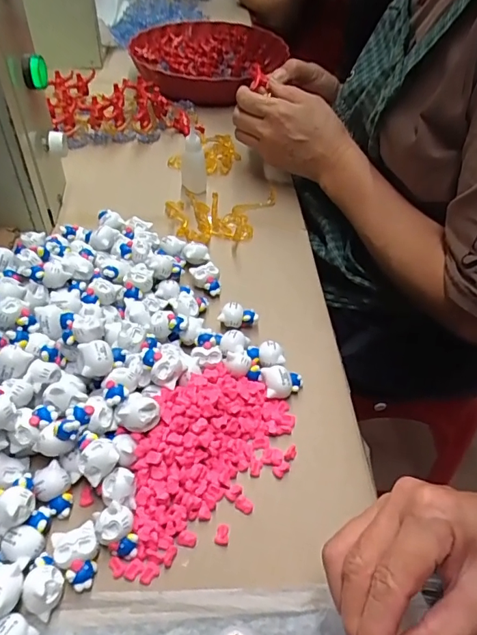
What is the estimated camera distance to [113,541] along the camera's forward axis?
0.288 m

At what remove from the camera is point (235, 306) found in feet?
1.357

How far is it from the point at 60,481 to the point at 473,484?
151.0 cm

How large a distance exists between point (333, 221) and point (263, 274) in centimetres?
11.8

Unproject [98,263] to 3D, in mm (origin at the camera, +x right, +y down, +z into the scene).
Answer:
(-132, -51, 448)

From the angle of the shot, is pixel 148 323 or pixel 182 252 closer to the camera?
pixel 148 323

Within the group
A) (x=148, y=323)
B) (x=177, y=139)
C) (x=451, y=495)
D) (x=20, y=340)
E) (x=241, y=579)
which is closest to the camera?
(x=451, y=495)

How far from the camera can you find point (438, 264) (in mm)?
425

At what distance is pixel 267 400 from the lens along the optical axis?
1.203 ft

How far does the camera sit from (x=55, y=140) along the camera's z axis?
18.60 inches

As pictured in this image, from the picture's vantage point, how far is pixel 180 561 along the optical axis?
29.7 centimetres

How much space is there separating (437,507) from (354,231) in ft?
1.115

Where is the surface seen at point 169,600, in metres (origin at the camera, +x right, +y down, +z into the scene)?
(-0.041, 0.169, 0.282)

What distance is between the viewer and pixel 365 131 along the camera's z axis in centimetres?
49.4

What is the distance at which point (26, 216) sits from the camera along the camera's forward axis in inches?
18.37

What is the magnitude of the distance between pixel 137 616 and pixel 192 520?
0.061 meters

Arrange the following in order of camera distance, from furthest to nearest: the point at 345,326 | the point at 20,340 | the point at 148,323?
the point at 345,326, the point at 148,323, the point at 20,340

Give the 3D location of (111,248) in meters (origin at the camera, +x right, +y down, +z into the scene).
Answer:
(-0.123, -0.067, 0.457)

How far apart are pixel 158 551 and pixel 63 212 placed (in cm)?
37.9

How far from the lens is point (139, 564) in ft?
0.956

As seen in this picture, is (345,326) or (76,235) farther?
(345,326)

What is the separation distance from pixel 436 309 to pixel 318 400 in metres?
0.150

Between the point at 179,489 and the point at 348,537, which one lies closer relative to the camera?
the point at 348,537
